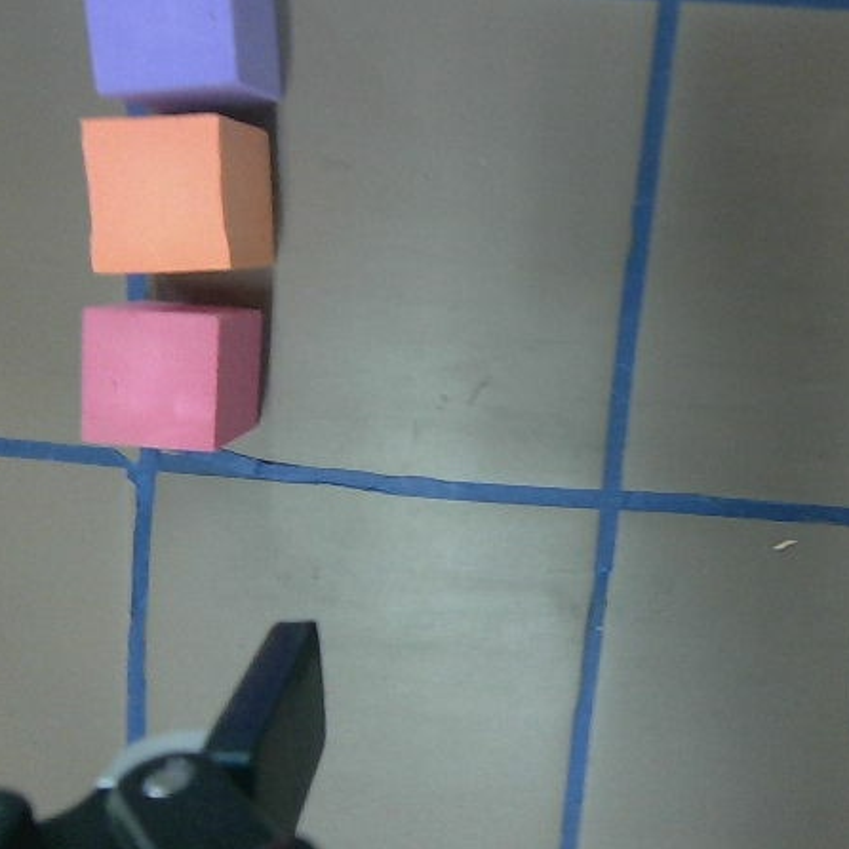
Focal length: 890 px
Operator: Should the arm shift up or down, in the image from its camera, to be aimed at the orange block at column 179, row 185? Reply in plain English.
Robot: Move up in the image.
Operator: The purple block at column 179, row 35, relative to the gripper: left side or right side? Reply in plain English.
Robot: Left, that's it.
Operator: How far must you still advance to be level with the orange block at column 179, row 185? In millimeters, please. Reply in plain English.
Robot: 222 mm.
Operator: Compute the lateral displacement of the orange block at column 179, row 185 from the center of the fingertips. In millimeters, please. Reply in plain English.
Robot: Should be 156 mm to the left.
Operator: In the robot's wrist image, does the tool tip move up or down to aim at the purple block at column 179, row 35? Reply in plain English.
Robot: Shift up, then it points at the purple block at column 179, row 35.
